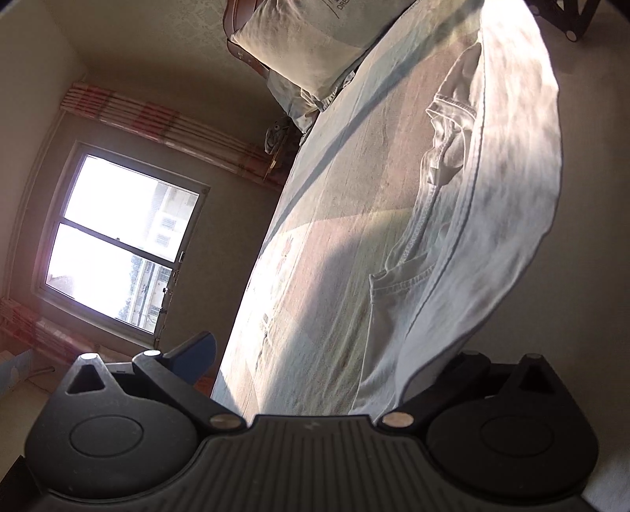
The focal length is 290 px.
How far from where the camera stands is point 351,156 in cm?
46.5

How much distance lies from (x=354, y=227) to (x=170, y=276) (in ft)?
7.248

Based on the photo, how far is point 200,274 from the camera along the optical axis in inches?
87.32

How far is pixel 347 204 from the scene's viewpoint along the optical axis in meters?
0.407

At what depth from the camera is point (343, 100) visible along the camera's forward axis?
70.5cm

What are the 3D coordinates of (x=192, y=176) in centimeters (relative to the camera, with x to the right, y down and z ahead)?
(-96.8, -72.5, 215.7)

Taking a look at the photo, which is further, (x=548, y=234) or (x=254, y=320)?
(x=254, y=320)

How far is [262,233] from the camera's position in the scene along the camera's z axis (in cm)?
229.0

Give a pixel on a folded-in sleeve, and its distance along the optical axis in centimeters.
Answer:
(445, 130), 22.5 centimeters

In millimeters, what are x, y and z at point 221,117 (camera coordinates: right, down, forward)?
(-740, -1212, 2085)

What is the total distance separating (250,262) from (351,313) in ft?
6.770

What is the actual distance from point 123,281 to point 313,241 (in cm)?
234.3

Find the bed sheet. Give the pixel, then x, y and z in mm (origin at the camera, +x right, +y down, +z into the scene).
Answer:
(335, 256), at (29, -13, 382)

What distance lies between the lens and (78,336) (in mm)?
1835

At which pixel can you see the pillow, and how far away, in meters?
(315,39), 0.634 meters

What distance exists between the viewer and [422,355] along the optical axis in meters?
0.125

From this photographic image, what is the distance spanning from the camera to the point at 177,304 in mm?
2189

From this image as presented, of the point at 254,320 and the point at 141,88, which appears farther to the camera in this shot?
the point at 141,88

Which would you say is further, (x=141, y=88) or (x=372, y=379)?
(x=141, y=88)

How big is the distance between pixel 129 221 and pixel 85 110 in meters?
1.134

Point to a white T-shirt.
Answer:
(508, 189)
